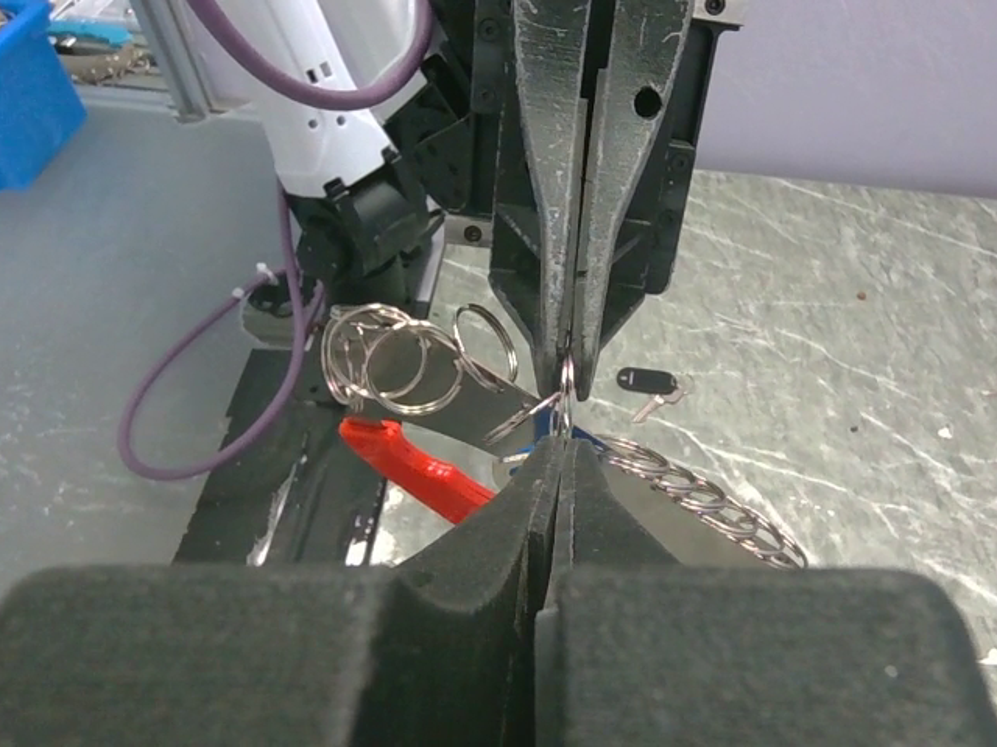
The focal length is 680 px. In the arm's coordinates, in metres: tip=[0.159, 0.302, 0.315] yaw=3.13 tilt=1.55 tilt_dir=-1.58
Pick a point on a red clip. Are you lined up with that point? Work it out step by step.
Red clip: pixel (433, 481)
Spot straight below the gripper: (529, 733)
Offset right in the picture ≈ -0.036 m
Offset up in the picture ≈ 0.020 m
Picture right, in the arm's axes = (cos(yaw), sin(yaw)) = (cos(3.13), sin(3.13)) = (-1.000, 0.012)
Picture up, in the arm's axes = (-sin(yaw), cos(yaw)) = (-0.012, -1.000)
Move = offset right × picture right + offset up × picture up = -0.036 × (-1.000, 0.012) + 0.020 × (-0.012, -1.000) = (0.036, -0.020) m
New position = tip + move = (0.159, 0.302) + (0.036, -0.020) = (0.195, 0.282) m
Distance to move = √(0.036² + (-0.020)²) = 0.041 m
Lined up (within 0.02 m)? 0.041 ≥ 0.02, so no
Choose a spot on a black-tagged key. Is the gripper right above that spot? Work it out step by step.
Black-tagged key: pixel (639, 380)
Spot straight below the gripper: (529, 733)
Offset right in the picture ≈ 0.073 m
Offset up in the picture ≈ 0.261 m
Picture right, in the arm's axes = (cos(yaw), sin(yaw)) = (cos(3.13), sin(3.13)) = (-1.000, 0.012)
Picture up, in the arm's axes = (-sin(yaw), cos(yaw)) = (-0.012, -1.000)
Move = offset right × picture right + offset up × picture up = 0.073 × (-1.000, 0.012) + 0.261 × (-0.012, -1.000) = (-0.076, -0.260) m
New position = tip + move = (0.159, 0.302) + (-0.076, -0.260) = (0.083, 0.042) m
Distance to move = √((-0.076)² + (-0.260)²) = 0.271 m
Lined up (within 0.02 m)? 0.271 ≥ 0.02, so no
